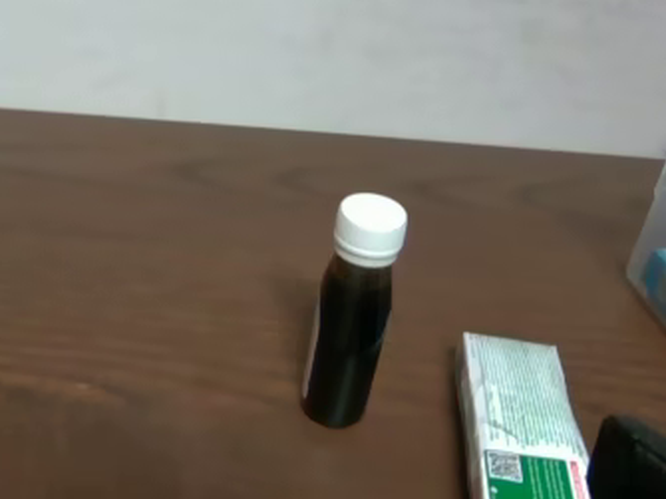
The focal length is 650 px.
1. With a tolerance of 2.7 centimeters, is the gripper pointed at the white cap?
no
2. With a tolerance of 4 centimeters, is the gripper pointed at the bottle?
no
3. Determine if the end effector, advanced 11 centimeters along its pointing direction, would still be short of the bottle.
yes
